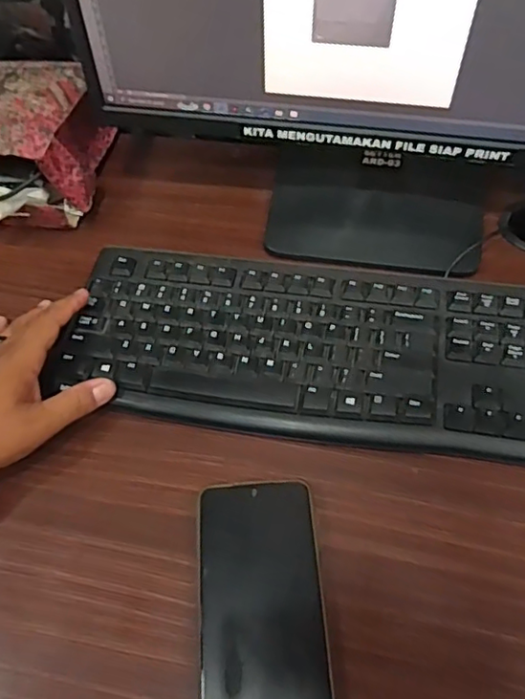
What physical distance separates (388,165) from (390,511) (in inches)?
12.56

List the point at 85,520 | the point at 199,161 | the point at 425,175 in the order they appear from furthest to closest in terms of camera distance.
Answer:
the point at 199,161
the point at 425,175
the point at 85,520

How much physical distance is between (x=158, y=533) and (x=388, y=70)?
0.370 metres

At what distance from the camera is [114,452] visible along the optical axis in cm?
43.7

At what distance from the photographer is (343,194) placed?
55.4cm

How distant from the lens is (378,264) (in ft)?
1.677

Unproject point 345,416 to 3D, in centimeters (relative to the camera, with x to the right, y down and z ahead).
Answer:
(5.9, 4.8, 42.2)

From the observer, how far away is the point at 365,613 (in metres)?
0.364

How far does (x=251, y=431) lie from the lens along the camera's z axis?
43.1 cm

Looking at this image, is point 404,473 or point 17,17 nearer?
point 404,473

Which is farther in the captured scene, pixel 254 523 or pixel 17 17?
pixel 17 17

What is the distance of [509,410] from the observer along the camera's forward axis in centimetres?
41.3

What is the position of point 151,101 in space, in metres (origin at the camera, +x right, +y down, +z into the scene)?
(-0.094, -0.209, 0.499)

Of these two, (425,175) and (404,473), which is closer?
(404,473)

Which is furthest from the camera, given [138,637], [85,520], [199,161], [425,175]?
[199,161]

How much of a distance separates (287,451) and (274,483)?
30 millimetres

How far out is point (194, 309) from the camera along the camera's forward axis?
1.558ft

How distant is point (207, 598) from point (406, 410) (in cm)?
18.4

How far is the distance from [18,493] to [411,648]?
0.921 feet

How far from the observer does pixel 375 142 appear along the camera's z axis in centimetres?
48.9

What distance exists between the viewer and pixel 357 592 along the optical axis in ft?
1.216

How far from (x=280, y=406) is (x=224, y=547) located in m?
0.107

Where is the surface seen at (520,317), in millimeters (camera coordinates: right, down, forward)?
(196, -24, 455)
